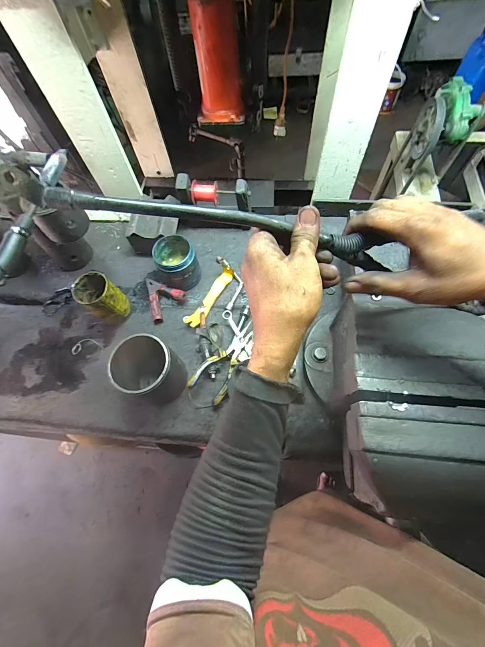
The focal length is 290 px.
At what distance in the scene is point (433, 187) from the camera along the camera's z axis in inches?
35.02

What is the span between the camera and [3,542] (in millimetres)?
1222

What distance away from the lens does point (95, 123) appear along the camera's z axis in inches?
28.36

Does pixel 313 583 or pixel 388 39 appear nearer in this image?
pixel 313 583

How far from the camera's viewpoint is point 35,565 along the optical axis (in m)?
1.185

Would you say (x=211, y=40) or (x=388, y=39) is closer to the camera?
(x=388, y=39)

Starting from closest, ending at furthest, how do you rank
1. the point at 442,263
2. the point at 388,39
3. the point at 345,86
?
the point at 442,263 < the point at 388,39 < the point at 345,86

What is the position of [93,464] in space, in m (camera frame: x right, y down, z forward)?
(-0.706, 0.672, 1.357)

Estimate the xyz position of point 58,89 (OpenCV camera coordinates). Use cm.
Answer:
(-42.7, -54.3, 66.3)

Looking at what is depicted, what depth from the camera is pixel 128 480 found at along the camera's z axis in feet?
4.220

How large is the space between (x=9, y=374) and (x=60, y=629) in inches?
47.42

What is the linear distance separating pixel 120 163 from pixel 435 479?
38.38 inches

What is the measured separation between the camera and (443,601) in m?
0.239

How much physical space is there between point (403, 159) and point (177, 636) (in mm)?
1188

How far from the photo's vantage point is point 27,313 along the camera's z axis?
71.2 centimetres

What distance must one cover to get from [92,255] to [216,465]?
71.2 cm

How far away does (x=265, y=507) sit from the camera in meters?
0.255

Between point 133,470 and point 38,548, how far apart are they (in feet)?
1.554

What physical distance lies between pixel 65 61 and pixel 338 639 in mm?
1006

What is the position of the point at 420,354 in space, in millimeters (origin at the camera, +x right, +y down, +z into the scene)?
(206, 37, 332)

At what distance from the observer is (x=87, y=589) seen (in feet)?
3.875

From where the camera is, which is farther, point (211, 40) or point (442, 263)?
point (211, 40)

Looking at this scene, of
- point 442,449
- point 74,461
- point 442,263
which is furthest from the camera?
point 74,461
